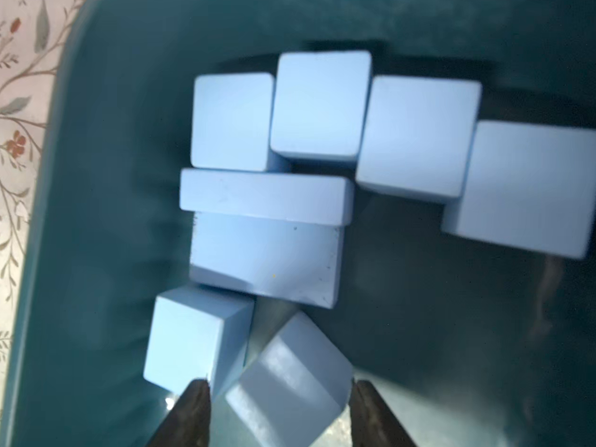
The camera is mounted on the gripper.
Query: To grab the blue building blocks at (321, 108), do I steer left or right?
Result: right
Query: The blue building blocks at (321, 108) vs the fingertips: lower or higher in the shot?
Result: higher
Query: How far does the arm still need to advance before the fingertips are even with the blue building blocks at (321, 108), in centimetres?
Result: 4.1 cm
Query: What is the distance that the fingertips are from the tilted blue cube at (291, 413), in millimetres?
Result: 8 mm
